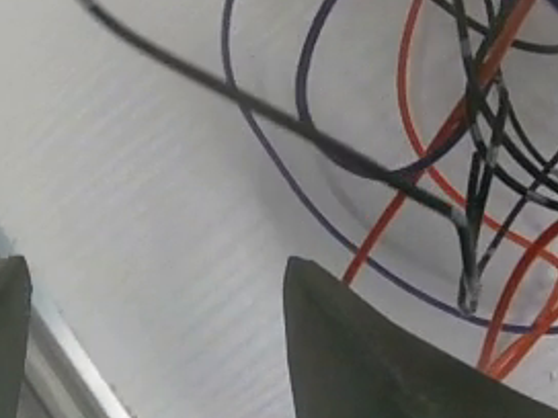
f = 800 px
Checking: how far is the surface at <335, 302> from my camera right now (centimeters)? 12.8cm.
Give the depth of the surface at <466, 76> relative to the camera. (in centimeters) 20.4cm.
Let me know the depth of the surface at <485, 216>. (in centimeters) 20.6cm.
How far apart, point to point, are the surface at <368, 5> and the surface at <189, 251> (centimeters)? 8.0cm.
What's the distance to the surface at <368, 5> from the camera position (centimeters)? 20.6cm.
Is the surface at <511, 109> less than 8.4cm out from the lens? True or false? False.
